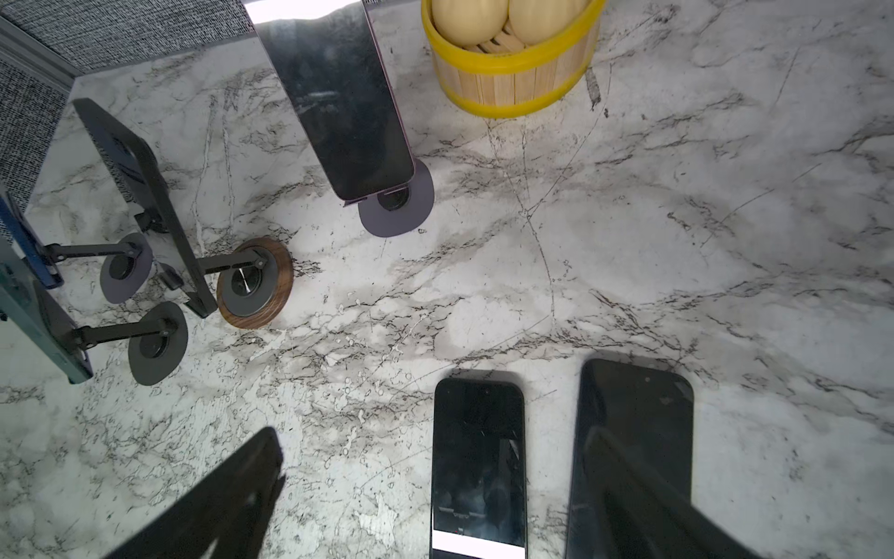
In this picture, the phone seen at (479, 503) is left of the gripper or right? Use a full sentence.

The lateral correction needed for the phone seen at (479, 503) is to the right.

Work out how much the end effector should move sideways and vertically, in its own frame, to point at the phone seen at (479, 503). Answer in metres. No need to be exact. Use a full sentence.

The alignment correction needed for the phone seen at (479, 503) in the tool frame is 0.03 m to the right and 0.16 m down.

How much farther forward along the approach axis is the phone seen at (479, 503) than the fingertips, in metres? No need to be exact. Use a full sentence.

The remaining forward travel before the fingers are even with the phone seen at (479, 503) is 0.08 m.

